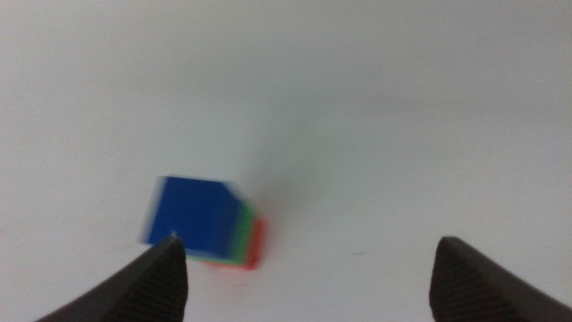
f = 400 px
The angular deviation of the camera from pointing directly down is 22 degrees.
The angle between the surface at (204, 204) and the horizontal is 6 degrees.
